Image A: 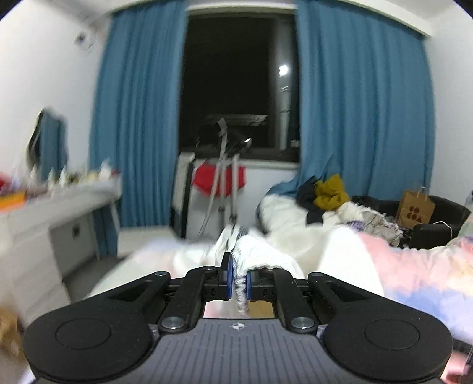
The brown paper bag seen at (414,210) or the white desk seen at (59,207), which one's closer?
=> the white desk
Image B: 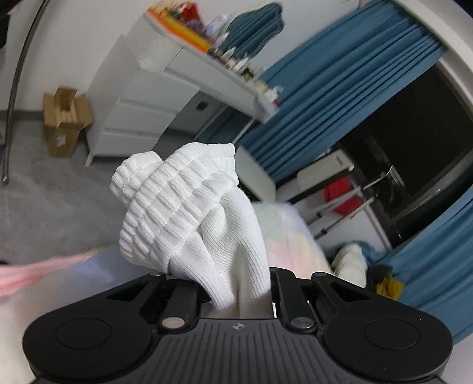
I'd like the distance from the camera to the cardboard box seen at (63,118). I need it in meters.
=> 0.79 meters
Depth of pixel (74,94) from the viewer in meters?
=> 0.88 meters
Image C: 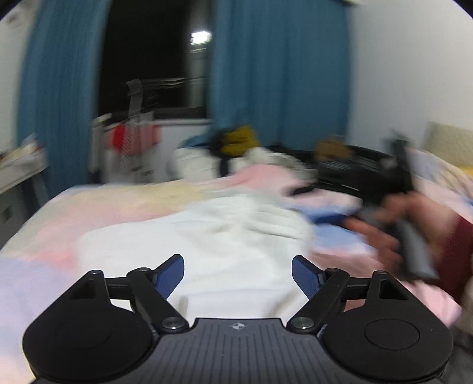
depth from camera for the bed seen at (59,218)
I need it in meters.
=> 0.45 meters
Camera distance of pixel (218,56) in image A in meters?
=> 1.71 meters
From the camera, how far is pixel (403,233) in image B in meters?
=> 1.53 meters
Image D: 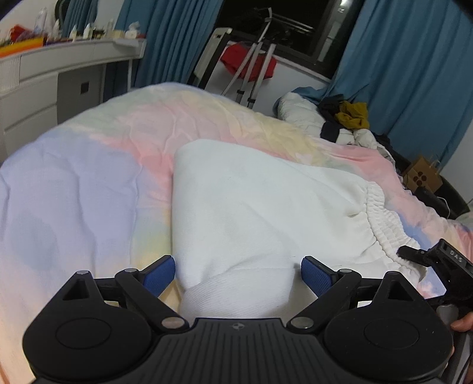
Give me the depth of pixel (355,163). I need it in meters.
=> 0.59 meters
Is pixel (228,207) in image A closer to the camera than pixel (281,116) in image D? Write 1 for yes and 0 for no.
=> 0
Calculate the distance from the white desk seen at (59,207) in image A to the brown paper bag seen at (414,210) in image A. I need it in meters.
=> 2.51 meters
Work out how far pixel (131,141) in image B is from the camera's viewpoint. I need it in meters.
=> 1.07 meters
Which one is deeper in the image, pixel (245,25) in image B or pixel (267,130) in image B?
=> pixel (267,130) in image B
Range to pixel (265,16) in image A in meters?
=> 1.57 meters
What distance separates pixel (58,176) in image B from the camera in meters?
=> 0.85 meters
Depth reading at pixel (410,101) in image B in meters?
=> 1.36 meters
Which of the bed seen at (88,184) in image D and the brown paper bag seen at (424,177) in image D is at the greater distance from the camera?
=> the brown paper bag
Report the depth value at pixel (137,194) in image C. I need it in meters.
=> 0.57 meters
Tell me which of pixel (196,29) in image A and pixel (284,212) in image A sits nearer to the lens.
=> pixel (284,212) in image A
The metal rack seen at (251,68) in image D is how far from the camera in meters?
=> 1.31 meters
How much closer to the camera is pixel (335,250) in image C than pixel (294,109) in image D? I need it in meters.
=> 0.78 meters
